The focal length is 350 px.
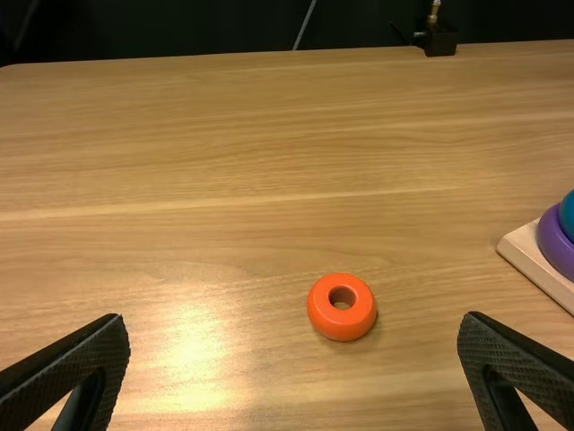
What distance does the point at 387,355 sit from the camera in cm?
20.8

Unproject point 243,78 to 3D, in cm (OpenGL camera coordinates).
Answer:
(-6.5, 18.9, -49.0)

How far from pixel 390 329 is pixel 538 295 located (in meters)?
0.107

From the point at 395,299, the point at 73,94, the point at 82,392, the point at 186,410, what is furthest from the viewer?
the point at 73,94

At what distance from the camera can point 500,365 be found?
66mm

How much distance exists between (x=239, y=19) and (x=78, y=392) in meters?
0.625

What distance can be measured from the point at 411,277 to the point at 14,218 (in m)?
0.329

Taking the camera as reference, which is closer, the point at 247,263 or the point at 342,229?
the point at 247,263

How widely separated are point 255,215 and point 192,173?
3.46 inches

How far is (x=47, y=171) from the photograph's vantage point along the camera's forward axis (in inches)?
13.61

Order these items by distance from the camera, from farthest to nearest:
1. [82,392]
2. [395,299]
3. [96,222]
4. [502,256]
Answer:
1. [96,222]
2. [502,256]
3. [395,299]
4. [82,392]

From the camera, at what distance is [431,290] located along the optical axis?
9.43 inches

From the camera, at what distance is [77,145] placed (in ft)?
1.236

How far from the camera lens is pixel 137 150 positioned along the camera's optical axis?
0.368 m

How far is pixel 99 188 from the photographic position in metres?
0.325

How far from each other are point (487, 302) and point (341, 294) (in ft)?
0.328

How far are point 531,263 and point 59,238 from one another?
0.353 m

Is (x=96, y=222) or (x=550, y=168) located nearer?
(x=96, y=222)

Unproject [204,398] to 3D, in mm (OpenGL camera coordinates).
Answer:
(-47, -102, -192)

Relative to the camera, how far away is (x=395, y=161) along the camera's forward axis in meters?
0.347

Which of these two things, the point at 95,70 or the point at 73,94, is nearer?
the point at 73,94

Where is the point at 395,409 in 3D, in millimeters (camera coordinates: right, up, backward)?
(56, -105, -186)

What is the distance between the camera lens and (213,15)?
1.877 feet
